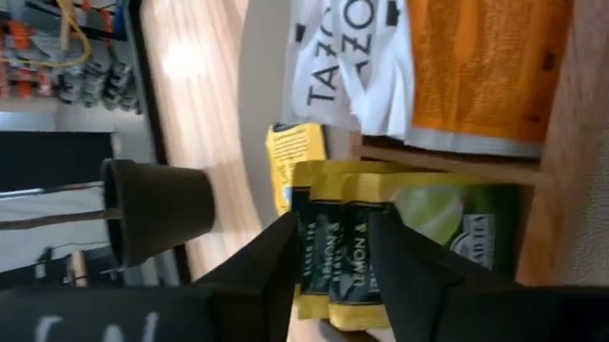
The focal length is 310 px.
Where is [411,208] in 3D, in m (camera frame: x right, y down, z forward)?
(0.042, 0.014, 0.123)

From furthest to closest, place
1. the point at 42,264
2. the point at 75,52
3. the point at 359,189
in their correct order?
the point at 75,52
the point at 42,264
the point at 359,189

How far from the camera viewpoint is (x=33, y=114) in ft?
13.696

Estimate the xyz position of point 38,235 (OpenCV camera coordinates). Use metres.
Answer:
(-2.772, 0.634, 3.147)

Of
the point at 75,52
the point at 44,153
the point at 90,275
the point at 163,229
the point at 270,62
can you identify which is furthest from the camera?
the point at 44,153

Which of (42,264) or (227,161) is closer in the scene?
(227,161)

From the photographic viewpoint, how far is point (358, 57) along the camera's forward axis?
98 mm

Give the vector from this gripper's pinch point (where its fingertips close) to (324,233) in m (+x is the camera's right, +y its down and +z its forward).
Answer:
(-0.003, 0.005, 0.017)

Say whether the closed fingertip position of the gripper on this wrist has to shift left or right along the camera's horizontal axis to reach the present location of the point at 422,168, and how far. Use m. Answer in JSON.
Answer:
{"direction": "right", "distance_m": 0.037}

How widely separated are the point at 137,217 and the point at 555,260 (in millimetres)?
312

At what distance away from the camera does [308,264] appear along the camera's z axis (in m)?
0.129

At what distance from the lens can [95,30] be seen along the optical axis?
248.4cm

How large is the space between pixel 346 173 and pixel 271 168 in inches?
5.56

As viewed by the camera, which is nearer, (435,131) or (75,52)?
(435,131)

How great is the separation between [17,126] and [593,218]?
222.65 inches

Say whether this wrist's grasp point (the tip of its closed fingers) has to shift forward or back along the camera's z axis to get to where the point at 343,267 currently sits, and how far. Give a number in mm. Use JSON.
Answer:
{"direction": "forward", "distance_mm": 19}

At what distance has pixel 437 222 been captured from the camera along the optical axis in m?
0.122

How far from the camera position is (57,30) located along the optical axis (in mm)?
2109

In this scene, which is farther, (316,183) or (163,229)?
(163,229)

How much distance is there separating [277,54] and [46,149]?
5452mm

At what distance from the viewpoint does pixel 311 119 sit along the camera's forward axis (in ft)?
0.401

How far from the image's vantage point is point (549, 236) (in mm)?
93

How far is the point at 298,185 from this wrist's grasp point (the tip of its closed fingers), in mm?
26

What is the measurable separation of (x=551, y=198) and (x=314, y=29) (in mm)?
94

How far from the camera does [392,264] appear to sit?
84 millimetres

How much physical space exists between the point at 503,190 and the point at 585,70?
5.2 centimetres

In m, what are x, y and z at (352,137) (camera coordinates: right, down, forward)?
(0.021, -0.017, 0.141)
